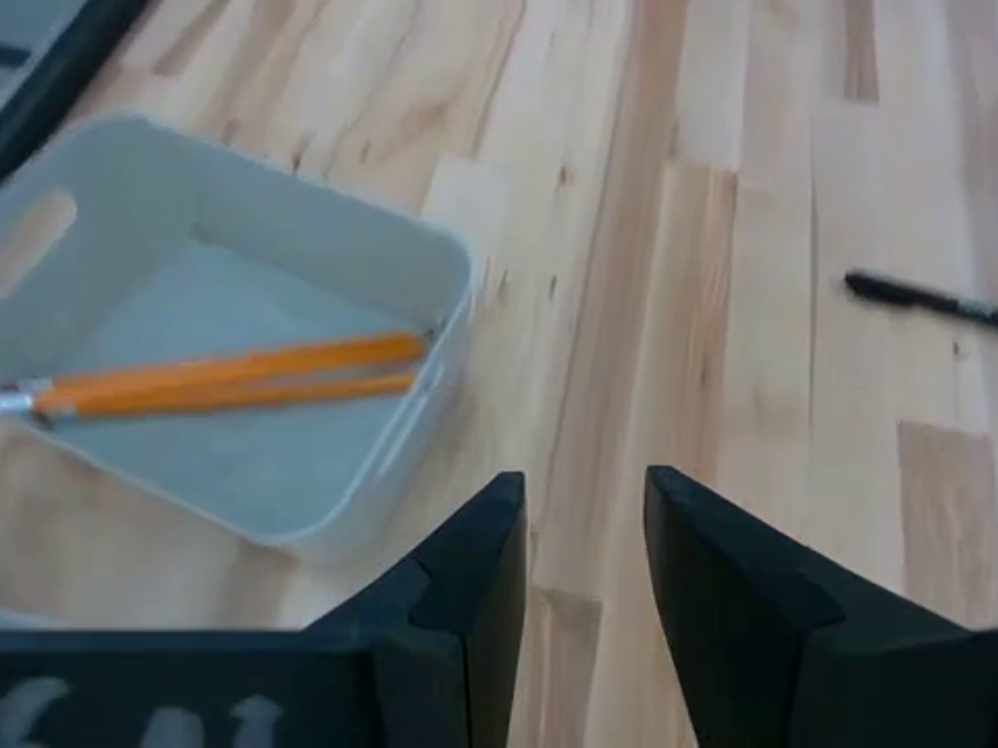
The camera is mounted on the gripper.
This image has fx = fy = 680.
Input: At what distance from the camera does the black pen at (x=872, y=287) appear? Answer in inches.
Output: Roughly 14.3 in
Input: how far till the fingertips are even with the white bin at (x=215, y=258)
Answer in inches.
Output: Roughly 10.2 in
Input: Figure out whether the white bin lies left or right of the hand.
Output: Left
Input: sideways move needed to align with the black pen? Answer in inches.
Output: Right: 7.0 in
